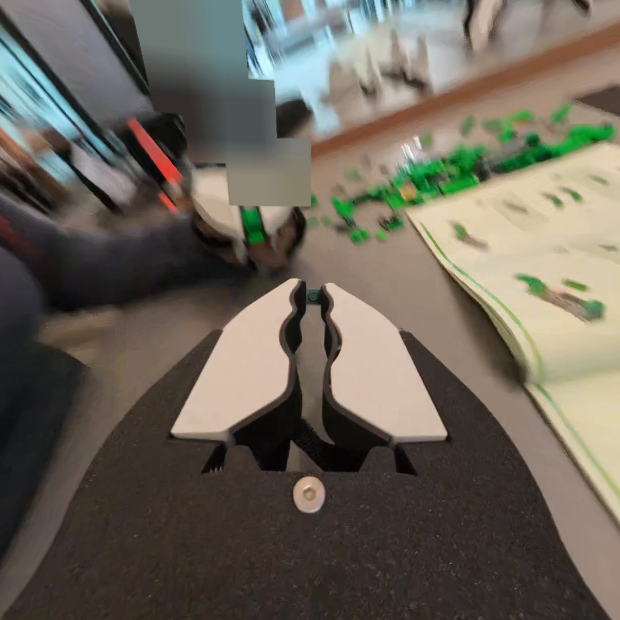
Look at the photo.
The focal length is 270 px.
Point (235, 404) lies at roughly seven centimetres from the camera.
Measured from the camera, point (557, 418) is thirteen centimetres away.
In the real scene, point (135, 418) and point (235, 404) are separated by two centimetres, point to point.
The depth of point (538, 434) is thirteen centimetres.
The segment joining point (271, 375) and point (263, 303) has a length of four centimetres.
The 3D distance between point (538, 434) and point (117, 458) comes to seventeen centimetres.
